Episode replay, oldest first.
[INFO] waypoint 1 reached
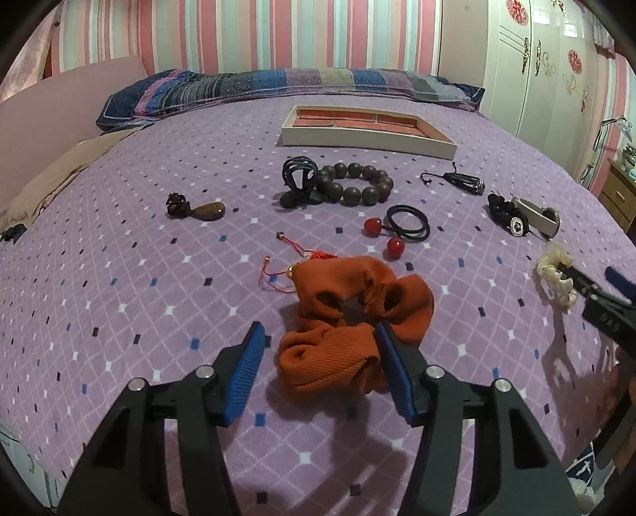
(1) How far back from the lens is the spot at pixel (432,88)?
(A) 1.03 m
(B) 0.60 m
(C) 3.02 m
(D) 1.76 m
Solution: A
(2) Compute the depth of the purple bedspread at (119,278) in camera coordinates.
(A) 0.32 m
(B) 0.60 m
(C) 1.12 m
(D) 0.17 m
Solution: D
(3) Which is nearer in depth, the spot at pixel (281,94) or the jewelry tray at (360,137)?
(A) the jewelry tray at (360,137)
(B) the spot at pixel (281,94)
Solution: A
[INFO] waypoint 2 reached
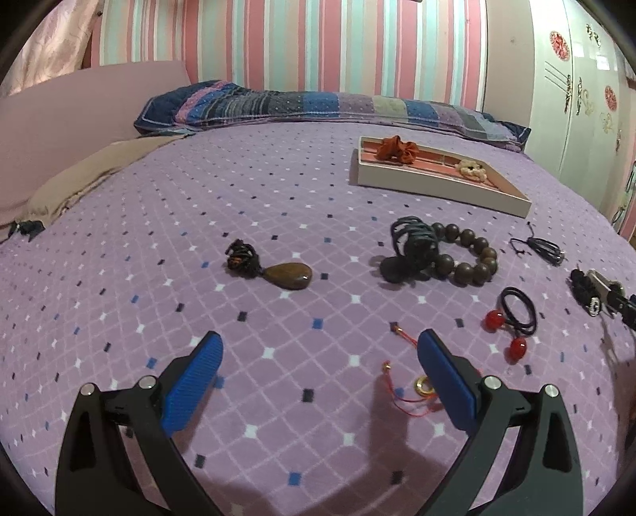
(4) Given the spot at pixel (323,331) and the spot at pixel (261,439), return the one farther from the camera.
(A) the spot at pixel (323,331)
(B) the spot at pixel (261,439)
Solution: A
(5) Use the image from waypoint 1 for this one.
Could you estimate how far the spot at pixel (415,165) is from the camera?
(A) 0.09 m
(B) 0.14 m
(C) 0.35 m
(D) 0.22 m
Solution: C
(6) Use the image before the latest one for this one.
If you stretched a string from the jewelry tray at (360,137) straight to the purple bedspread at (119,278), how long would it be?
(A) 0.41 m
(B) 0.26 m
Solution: A
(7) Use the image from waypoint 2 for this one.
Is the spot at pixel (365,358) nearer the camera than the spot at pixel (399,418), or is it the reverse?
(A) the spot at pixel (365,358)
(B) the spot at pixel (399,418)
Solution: B
